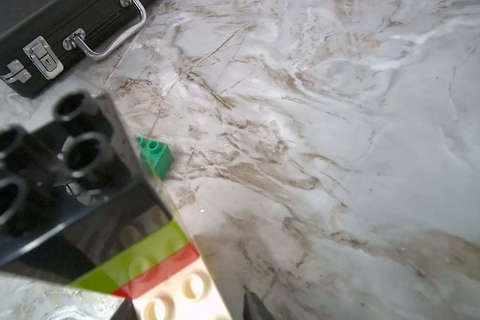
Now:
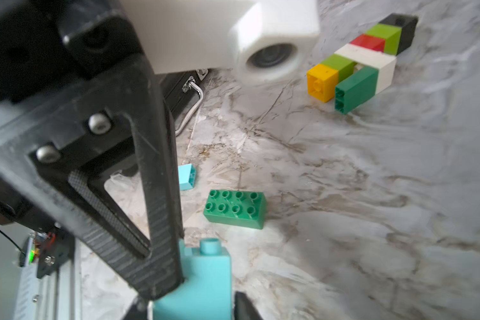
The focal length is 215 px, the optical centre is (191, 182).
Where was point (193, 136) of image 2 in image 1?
[119, 65]
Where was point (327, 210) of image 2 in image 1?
[234, 179]
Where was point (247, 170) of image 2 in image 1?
[165, 117]
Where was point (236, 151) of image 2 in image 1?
[161, 93]
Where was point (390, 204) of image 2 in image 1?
[299, 185]
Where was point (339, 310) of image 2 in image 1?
hidden
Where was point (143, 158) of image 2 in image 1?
moved
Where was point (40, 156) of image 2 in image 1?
moved
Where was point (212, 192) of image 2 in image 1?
hidden
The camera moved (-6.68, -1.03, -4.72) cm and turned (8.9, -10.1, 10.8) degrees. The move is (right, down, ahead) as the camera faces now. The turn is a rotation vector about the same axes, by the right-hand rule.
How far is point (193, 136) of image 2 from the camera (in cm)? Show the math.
In image 1: (119, 65)
Lens distortion: small, but non-square pixels can throw off triangulation
Depth ≈ 36.7 cm
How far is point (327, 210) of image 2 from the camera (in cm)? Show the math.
In image 1: (234, 179)
Lens distortion: small
Corrected for the turn = (234, 179) rotated by (-8.9, 10.1, -10.8) degrees = (277, 201)
Parallax in x = 277 − 327 = -50 px
Pixels from centre = 277 − 191 = 86 px
Depth = (focal length × move right − pixels from centre × move ahead) ÷ parallax = (215 × (-6.68) − 86 × (-4.72)) ÷ (-50) = (-1436.2 − (-405.92)) ÷ (-50) = -1030.28 ÷ (-50) = 20.6 cm
